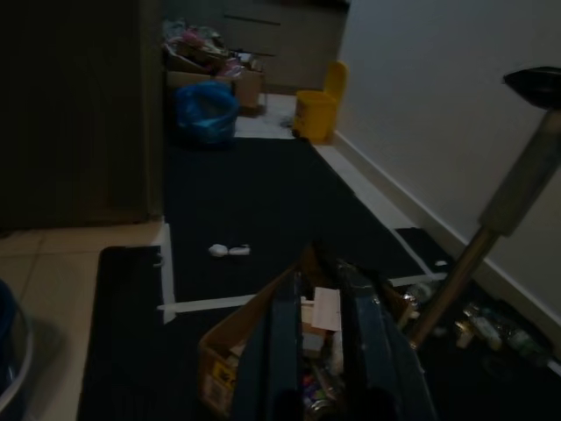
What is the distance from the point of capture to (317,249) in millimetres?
798

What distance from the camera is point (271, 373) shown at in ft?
0.241

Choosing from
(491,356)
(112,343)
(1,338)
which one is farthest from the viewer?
(491,356)

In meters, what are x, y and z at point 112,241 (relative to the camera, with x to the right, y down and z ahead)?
(-0.463, 0.088, 0.966)

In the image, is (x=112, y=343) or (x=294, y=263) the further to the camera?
(x=294, y=263)

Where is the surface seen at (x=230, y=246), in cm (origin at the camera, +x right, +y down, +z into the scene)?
(-15.2, 10.9, 103.5)

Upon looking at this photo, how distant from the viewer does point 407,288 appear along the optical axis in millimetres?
1023

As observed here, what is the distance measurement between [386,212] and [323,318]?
780 millimetres

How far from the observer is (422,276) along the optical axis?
1.085m

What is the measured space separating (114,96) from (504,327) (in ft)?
3.766

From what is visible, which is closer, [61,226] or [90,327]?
[90,327]

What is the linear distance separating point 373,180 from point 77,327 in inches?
48.95

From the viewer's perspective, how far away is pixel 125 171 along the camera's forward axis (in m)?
0.945

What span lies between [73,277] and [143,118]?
42.2 centimetres

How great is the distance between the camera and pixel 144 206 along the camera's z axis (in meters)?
1.023

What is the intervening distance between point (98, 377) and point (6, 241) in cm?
49.1

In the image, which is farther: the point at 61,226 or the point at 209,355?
the point at 61,226

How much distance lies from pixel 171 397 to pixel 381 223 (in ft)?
3.040

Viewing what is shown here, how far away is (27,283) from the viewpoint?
813mm

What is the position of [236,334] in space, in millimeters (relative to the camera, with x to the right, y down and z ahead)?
(-89, 243, 688)

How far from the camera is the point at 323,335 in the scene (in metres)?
0.689

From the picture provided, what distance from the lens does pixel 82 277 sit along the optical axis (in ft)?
2.790

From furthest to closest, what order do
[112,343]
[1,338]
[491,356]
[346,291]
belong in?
[491,356]
[112,343]
[1,338]
[346,291]
